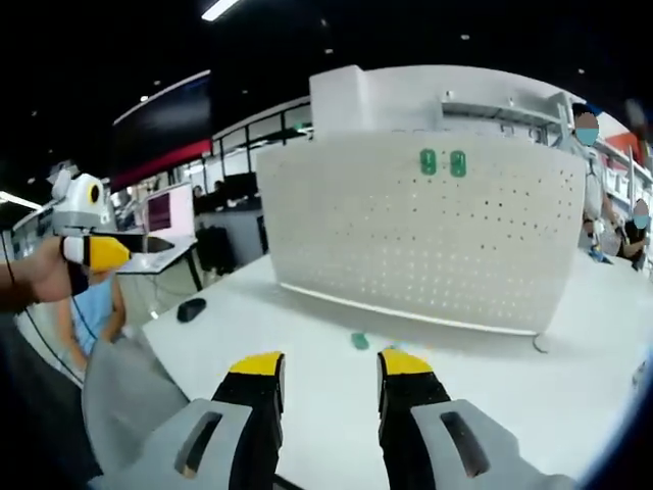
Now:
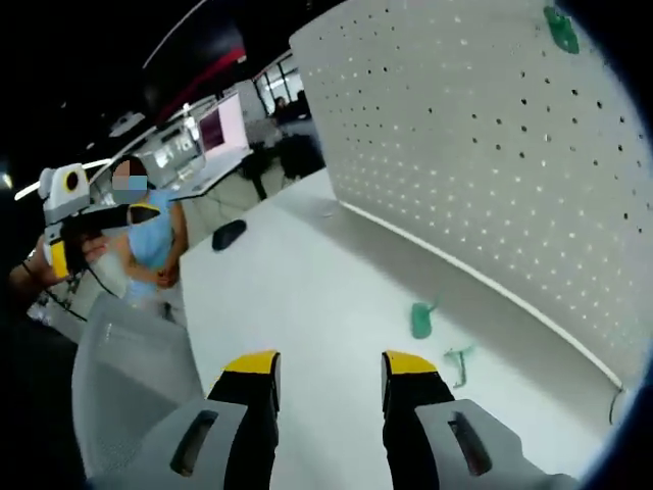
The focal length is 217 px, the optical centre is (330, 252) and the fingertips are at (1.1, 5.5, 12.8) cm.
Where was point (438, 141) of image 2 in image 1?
[355, 239]
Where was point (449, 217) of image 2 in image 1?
[375, 284]
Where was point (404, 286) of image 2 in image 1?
[343, 326]
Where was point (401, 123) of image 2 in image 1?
[328, 229]
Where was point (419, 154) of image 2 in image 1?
[342, 248]
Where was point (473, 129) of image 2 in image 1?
[379, 230]
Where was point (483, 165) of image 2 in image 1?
[386, 249]
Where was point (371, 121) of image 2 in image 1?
[308, 229]
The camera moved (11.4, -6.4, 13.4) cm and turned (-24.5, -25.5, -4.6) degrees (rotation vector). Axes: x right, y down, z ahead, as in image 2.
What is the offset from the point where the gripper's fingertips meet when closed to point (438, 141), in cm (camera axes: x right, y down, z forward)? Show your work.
In image 1: (355, 239)
Lens distortion: too large to triangulate
Depth ≈ 19.2 cm
Right of the camera ≈ 11.7 cm
Down from the camera ≈ -12.2 cm
From the fingertips = (right, down, depth) − fingertips = (11.7, -12.2, 19.2) − (1.1, 5.5, 12.8) = (10.6, -17.7, 6.4) cm
Between the fingers? no
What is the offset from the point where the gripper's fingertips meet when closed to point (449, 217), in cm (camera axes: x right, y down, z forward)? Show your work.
In image 1: (375, 284)
Lens distortion: too large to triangulate
Depth ≈ 24.4 cm
Right of the camera ≈ 15.1 cm
Down from the camera ≈ -4.5 cm
From the fingertips = (right, down, depth) − fingertips = (15.1, -4.5, 24.4) − (1.1, 5.5, 12.8) = (14.0, -10.0, 11.6) cm
Between the fingers? no
